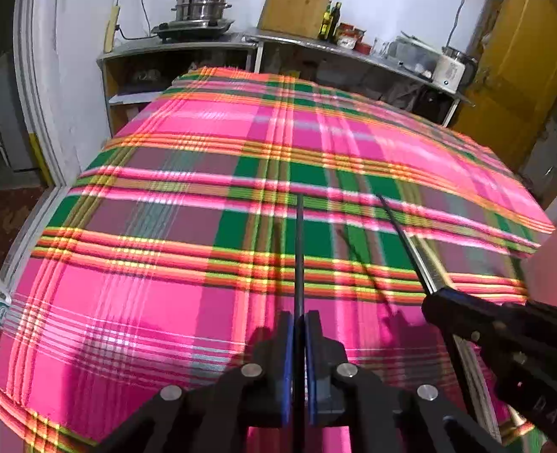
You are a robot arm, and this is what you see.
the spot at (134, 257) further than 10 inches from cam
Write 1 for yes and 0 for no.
0
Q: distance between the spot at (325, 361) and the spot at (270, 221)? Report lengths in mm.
125 millimetres
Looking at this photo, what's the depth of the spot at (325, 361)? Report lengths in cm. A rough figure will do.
8 centimetres
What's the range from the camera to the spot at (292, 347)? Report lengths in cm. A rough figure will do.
10 centimetres
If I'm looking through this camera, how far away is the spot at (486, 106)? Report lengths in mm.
1056 millimetres
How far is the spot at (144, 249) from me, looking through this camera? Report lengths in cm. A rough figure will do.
16 centimetres
